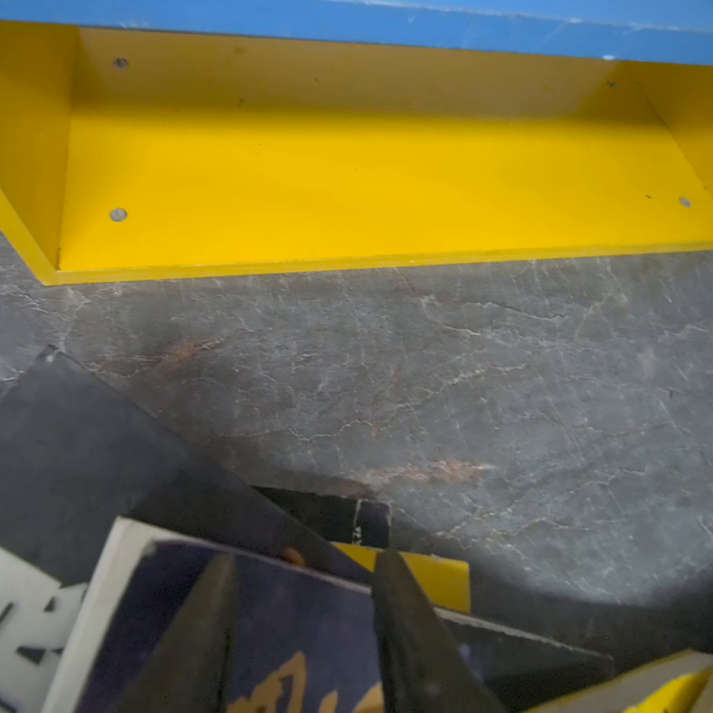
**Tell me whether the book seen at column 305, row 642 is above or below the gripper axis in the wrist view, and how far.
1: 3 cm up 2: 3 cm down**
2: 3 cm down

